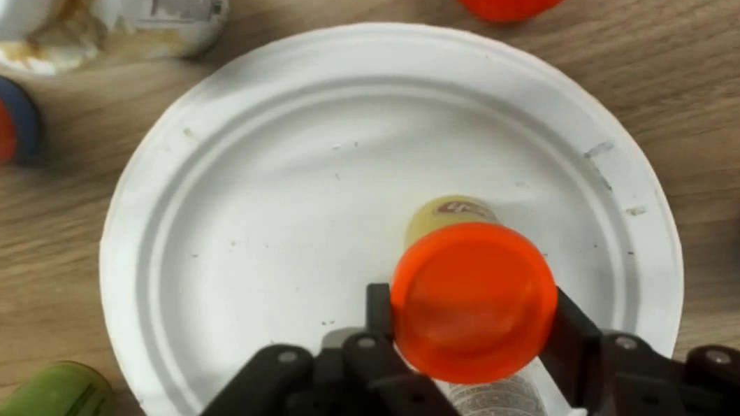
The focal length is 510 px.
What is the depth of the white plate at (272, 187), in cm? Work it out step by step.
True size: about 19.9 cm
Edges: (99, 261), (651, 165)
Size in pixels = sqrt((651 - 99)^2 + (261 - 165)^2) = 560 px
Distance from the camera = focal length * true size / size in pixels = 510 * 19.9 / 560 = 18.1 cm
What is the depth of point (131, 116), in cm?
19.0
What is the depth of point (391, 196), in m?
0.194
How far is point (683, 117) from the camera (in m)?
0.179
